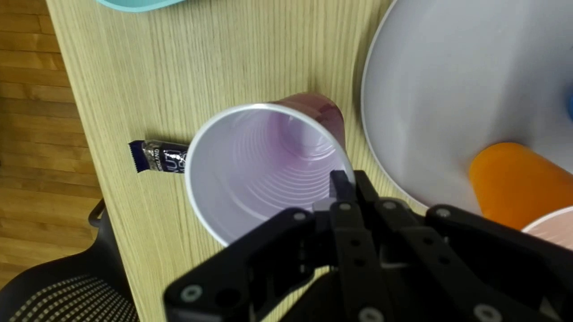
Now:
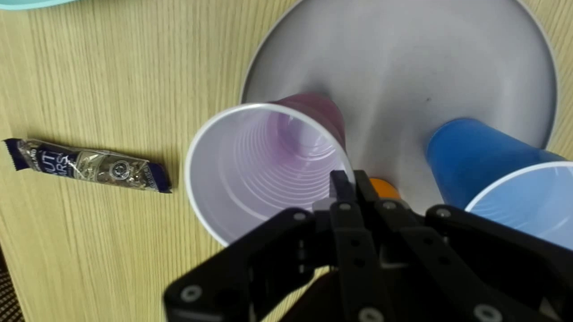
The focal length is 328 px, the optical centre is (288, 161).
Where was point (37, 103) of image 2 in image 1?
[154, 104]
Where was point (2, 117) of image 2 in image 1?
[123, 123]
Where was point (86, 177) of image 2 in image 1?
hidden
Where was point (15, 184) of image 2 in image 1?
[133, 186]
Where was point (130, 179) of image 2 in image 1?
hidden
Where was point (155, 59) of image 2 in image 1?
[272, 44]
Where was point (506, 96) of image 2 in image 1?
out of view
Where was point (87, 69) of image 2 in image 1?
[203, 64]
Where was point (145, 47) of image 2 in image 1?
[262, 33]
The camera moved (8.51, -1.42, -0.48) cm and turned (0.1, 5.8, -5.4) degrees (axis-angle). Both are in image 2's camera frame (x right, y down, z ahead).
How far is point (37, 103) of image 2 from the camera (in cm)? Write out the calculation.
In image 1: (154, 104)
Lens distortion: small
With the camera's turn undone = (154, 104) rotated by (-0.1, -5.8, 5.4) degrees = (120, 87)
Disparity in x = 120 − 37 = 83 px
Pixels from centre = 120 − 288 = -168 px
Depth = (focal length × move right − pixels from centre × move ahead) ÷ disparity = (328 × 8.51 − (-168) × (-0.48)) ÷ 83 = (2791.28 − 80.64) ÷ 83 = 2710.64 ÷ 83 = 32.7 cm
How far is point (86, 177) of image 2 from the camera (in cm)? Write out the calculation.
In image 1: hidden, so can't triangulate
Estimated depth ≈ 32.7 cm
